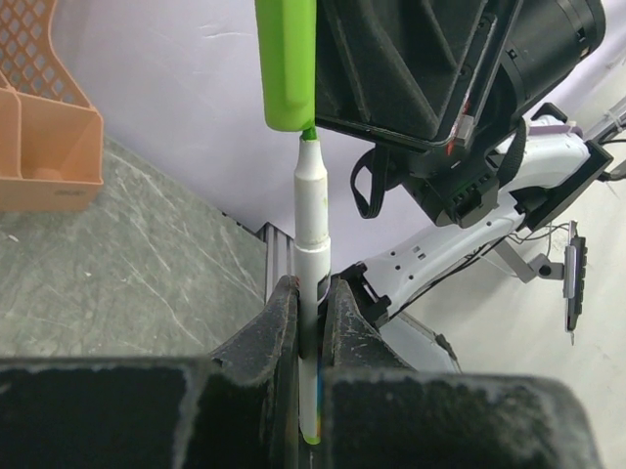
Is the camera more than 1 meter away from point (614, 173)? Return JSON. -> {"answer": false}
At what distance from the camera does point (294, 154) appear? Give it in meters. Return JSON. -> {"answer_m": 0.704}
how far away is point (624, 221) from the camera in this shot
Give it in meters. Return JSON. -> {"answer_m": 1.059}
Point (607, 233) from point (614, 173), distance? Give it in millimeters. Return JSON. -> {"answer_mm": 509}
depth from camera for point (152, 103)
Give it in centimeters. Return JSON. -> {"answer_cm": 64.3}
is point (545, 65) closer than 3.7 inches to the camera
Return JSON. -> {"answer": false}
